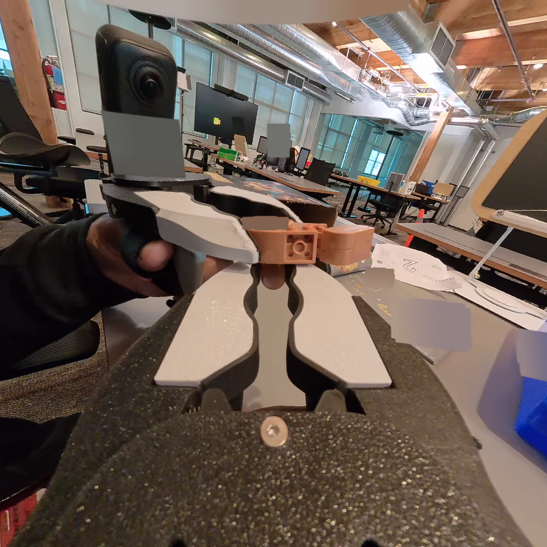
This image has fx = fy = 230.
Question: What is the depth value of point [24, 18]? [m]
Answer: Approximately 1.691 m

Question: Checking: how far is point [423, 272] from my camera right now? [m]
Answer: Approximately 0.511 m

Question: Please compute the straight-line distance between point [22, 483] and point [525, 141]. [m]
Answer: Approximately 0.905 m

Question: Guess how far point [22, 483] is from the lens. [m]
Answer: Approximately 0.179 m

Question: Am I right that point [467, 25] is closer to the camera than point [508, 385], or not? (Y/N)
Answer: N

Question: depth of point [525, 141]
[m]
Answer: Approximately 0.485 m

